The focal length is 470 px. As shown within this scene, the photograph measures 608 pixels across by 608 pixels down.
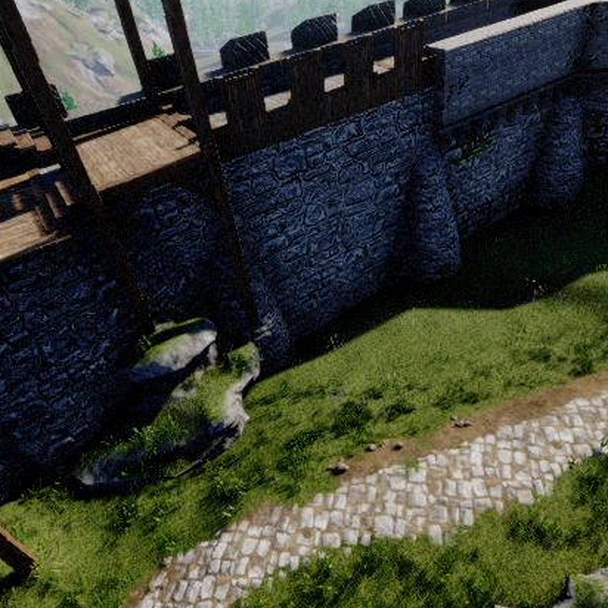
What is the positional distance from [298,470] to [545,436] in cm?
611

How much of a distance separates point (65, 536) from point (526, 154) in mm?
22216

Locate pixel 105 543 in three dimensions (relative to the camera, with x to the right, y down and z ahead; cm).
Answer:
(-476, 569, 1202)

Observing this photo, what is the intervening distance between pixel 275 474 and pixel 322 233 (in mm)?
8124

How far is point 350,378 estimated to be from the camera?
15.5m

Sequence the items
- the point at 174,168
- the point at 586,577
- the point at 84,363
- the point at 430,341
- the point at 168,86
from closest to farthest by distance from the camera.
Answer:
the point at 586,577
the point at 174,168
the point at 84,363
the point at 168,86
the point at 430,341

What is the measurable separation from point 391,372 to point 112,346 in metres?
8.47

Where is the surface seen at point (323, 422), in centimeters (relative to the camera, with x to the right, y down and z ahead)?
(58, 332, 1380)

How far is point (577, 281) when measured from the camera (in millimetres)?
17143

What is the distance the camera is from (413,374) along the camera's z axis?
49.9ft

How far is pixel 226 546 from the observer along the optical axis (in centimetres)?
1088

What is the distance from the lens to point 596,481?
10690 mm

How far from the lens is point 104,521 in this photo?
40.6 ft

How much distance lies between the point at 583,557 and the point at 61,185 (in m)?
14.1

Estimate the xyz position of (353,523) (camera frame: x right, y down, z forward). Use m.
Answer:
(1.09, 4.74, 10.77)

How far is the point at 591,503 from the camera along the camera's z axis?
10.4 meters

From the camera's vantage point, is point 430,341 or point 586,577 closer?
point 586,577

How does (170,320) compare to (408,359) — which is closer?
(170,320)

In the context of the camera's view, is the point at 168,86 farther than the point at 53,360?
Yes

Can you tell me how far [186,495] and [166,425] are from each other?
6.20ft

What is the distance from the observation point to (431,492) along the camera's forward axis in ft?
36.2

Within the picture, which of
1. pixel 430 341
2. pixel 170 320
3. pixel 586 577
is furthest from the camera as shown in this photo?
pixel 430 341

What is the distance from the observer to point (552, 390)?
1342 cm
